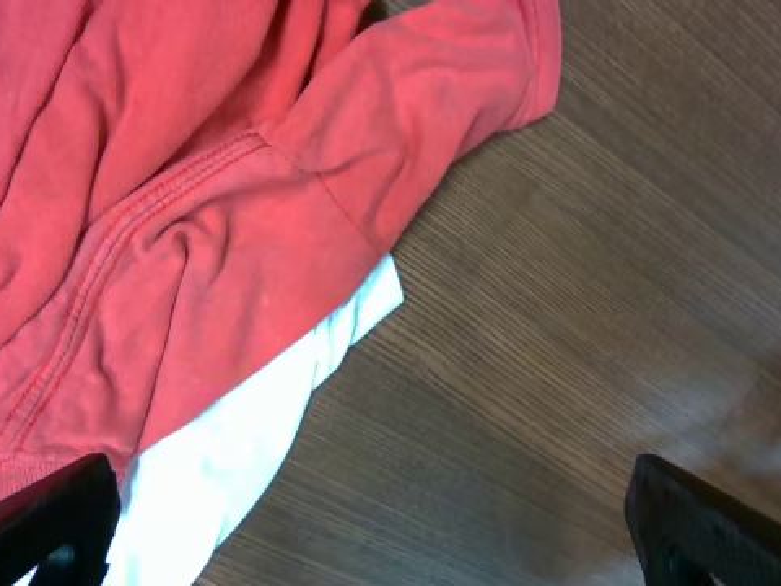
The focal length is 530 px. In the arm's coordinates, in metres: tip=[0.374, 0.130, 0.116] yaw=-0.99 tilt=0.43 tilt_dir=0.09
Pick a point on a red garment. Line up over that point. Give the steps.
Red garment: at (132, 209)
Going straight down, the gripper lands at: (310, 354)
Gap right in the image ≈ -0.063 m
Gap up in the image ≈ 0.054 m
Image right, in the arm's axes = (cos(yaw), sin(yaw)) = (cos(-0.99), sin(-0.99)) = (0.549, -0.836)
Image up, in the arm's axes = (-sin(yaw), cos(yaw)) = (0.836, 0.549)
Move = gap right · image right + gap up · image up = -0.063 · (0.549, -0.836) + 0.054 · (0.836, 0.549) = (0.011, 0.082) m
Target = tip + move = (0.374, 0.130) + (0.011, 0.082) = (0.385, 0.212) m
Length of the move = √(0.011² + 0.082²) = 0.083 m
Already lined up (within 0.02 m)? 0.083 ≥ 0.02, so no
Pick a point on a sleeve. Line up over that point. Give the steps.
Sleeve: at (443, 78)
Going straight down, the gripper lands at: (310, 354)
Gap right in the image ≈ 0.047 m
Gap up in the image ≈ 0.106 m
Image right, in the arm's axes = (cos(yaw), sin(yaw)) = (cos(-0.99), sin(-0.99)) = (0.549, -0.836)
Image up, in the arm's axes = (-sin(yaw), cos(yaw)) = (0.836, 0.549)
Move = gap right · image right + gap up · image up = 0.047 · (0.549, -0.836) + 0.106 · (0.836, 0.549) = (0.114, 0.019) m
Target = tip + move = (0.374, 0.130) + (0.114, 0.019) = (0.488, 0.149) m
Length of the move = √(0.114² + 0.019²) = 0.116 m
Already lined up (within 0.02 m)? 0.116 ≥ 0.02, so no
